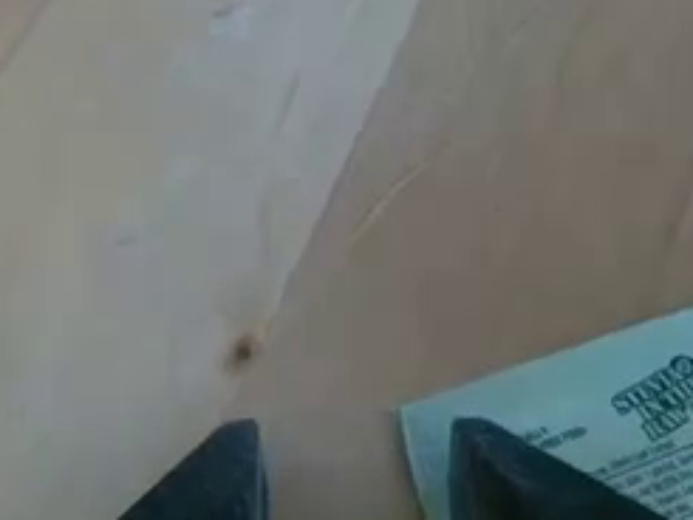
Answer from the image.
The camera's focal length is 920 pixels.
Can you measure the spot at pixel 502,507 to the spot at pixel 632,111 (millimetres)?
58 mm
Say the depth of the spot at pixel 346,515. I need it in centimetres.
9.8 cm
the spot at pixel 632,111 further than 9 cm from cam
Yep
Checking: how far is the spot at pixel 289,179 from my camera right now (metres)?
0.107 m
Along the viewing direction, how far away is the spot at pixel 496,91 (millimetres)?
117 mm
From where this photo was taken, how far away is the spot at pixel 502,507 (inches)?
3.5 in
